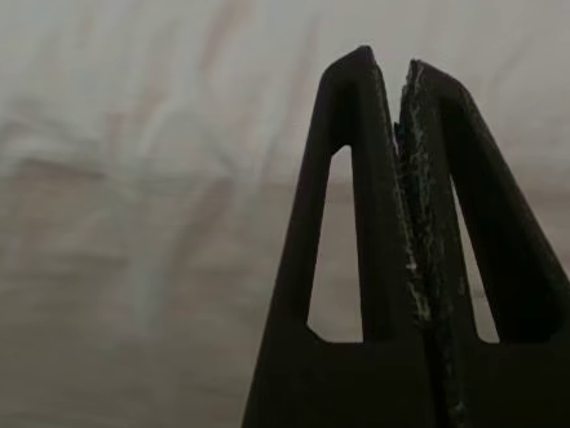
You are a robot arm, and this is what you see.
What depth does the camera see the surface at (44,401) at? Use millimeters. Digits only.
506
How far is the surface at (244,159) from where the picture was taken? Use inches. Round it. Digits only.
15
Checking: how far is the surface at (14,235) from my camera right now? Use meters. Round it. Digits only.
0.43
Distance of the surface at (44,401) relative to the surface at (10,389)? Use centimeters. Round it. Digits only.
2
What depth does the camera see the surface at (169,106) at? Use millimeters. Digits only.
390
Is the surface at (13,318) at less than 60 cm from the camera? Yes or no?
yes
